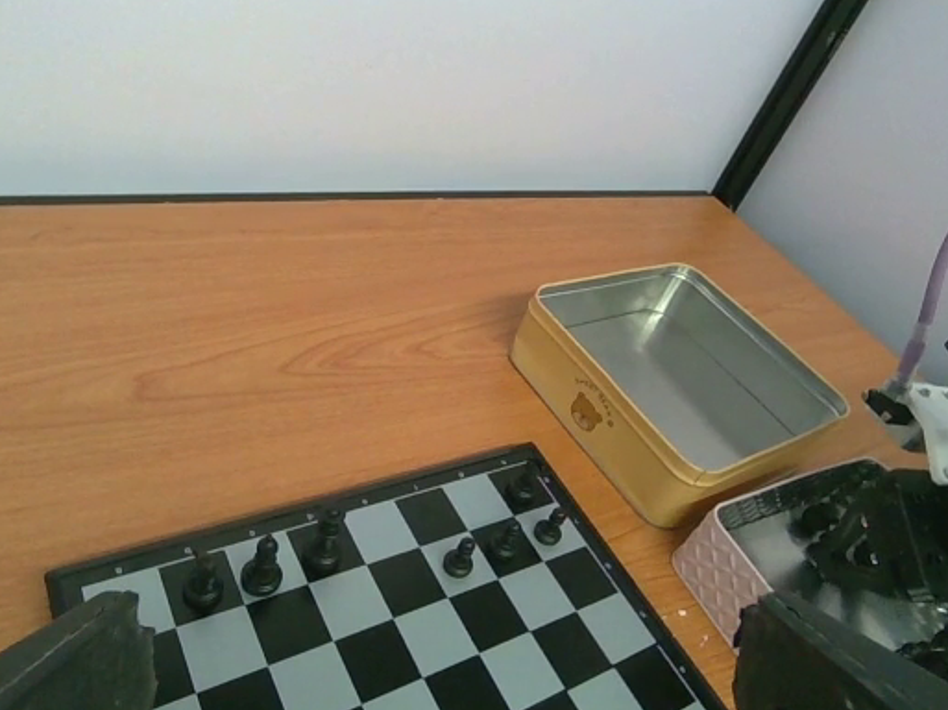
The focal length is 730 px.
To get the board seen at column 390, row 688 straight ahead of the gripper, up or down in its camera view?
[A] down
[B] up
A
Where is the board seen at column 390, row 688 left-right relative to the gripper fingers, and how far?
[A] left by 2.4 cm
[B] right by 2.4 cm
A
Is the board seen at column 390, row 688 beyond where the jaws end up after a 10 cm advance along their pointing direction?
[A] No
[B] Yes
B
